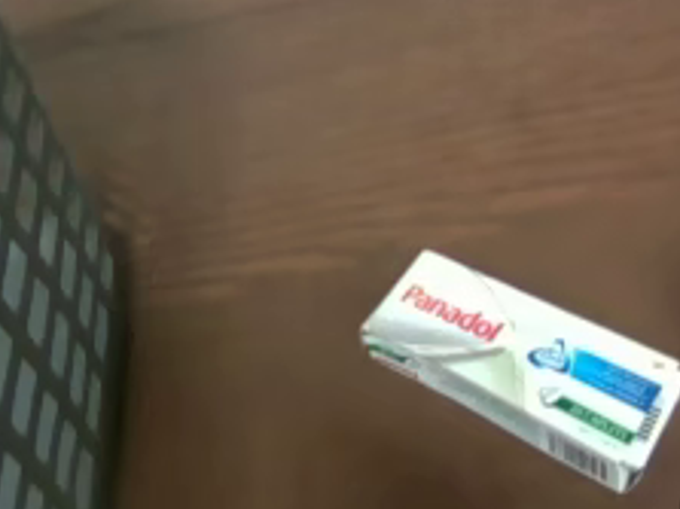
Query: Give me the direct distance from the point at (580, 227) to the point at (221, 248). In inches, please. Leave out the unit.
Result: 7.0
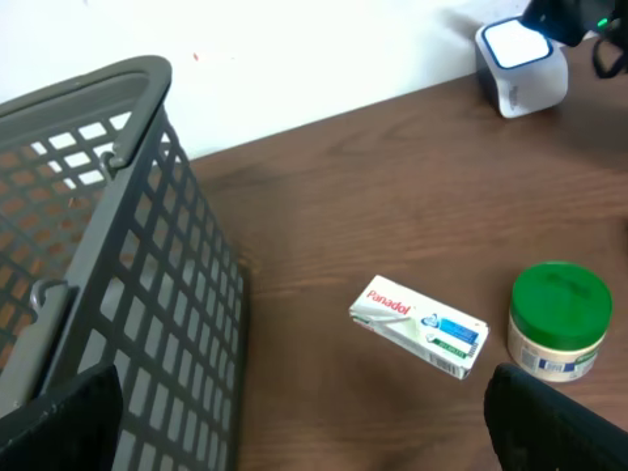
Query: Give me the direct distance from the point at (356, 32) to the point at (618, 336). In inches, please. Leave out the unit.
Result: 19.8
